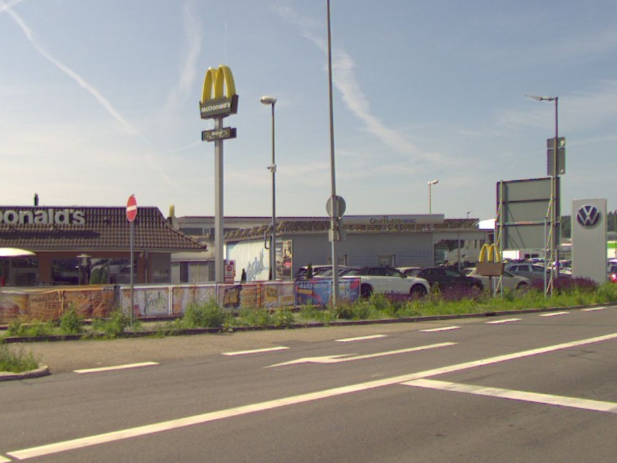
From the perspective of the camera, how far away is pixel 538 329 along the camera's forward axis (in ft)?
52.3

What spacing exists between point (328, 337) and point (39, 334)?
611cm

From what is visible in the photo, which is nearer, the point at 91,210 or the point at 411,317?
the point at 411,317

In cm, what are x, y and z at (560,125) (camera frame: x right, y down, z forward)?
(1040, -428, 3189)

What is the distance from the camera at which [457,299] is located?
23296 mm

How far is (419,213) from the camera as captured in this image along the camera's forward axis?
44.9m

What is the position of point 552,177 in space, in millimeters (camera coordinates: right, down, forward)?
(8327, -1818, 26316)

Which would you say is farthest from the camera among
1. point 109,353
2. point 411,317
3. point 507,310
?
point 507,310

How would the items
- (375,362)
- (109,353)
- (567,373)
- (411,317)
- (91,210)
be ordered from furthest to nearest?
1. (91,210)
2. (411,317)
3. (109,353)
4. (375,362)
5. (567,373)

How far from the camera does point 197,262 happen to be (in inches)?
2358

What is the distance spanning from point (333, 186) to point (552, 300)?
8.45 m

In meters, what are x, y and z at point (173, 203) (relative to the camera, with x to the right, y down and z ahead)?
(-6.25, -1.26, 31.66)

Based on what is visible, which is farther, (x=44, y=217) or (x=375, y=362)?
(x=44, y=217)

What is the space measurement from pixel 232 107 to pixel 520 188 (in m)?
21.5

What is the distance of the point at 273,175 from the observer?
26.9 metres

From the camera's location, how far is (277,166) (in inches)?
1067

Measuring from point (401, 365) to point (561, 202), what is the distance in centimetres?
1751

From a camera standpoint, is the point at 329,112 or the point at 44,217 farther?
the point at 44,217

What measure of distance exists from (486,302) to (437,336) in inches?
342

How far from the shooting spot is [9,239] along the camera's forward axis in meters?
26.1

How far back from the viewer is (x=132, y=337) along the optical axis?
47.8 ft

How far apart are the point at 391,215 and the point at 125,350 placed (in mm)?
33688

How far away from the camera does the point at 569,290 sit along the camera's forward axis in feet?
87.8
